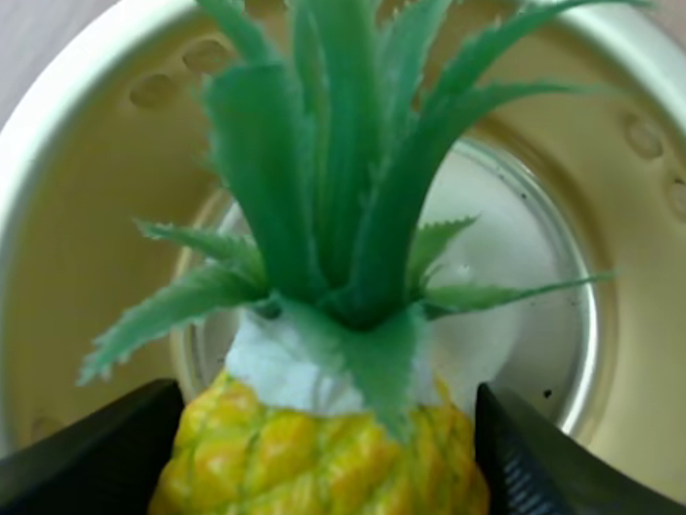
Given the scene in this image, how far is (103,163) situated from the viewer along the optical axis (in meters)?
0.140

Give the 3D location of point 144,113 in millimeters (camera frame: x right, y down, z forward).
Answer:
(-44, -32, 139)

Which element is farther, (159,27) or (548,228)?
(548,228)

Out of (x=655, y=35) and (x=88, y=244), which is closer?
(x=655, y=35)

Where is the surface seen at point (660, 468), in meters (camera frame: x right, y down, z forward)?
(0.068, 0.046, 0.125)

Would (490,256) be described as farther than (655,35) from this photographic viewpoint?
Yes

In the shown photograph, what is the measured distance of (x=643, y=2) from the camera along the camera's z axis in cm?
17.6

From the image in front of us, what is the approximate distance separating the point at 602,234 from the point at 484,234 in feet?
0.113

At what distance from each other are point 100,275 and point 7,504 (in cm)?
8.5

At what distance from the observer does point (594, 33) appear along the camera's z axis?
0.108 meters

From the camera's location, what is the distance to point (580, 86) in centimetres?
11.6

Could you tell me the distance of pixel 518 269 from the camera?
0.174 metres

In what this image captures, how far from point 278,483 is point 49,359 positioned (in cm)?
8.0

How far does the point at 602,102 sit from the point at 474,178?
0.060m

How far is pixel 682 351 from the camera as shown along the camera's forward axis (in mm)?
123

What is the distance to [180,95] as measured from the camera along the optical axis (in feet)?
0.465

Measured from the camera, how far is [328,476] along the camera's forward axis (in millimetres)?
83
